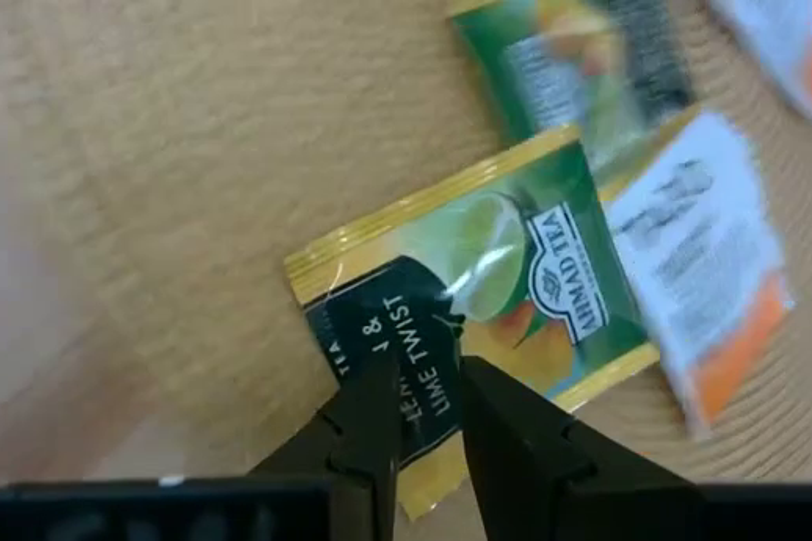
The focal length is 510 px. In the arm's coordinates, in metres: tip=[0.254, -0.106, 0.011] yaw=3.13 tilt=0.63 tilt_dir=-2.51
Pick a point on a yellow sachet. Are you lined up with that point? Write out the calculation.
Yellow sachet: at (471, 298)
Spot straight below the gripper: (428, 373)
Gap right in the picture ~ 0.012 m
Gap up in the picture ~ 0.016 m
Picture right, in the arm's axes = (cos(yaw), sin(yaw)) = (cos(3.13), sin(3.13)) = (-1.000, 0.012)
Picture up, in the arm's axes = (-sin(yaw), cos(yaw)) = (-0.012, -1.000)
Move = gap right * picture right + gap up * picture up = 0.012 * (-1.000, 0.012) + 0.016 * (-0.012, -1.000) = (-0.012, -0.016) m
Goal = tip + move = (0.254, -0.106) + (-0.012, -0.016) = (0.242, -0.122) m
Distance to move = sqrt((-0.012)**2 + (-0.016)**2) = 0.02000 m
Lined up (within 0.02 m)? 0.02000 >= 0.02, so no
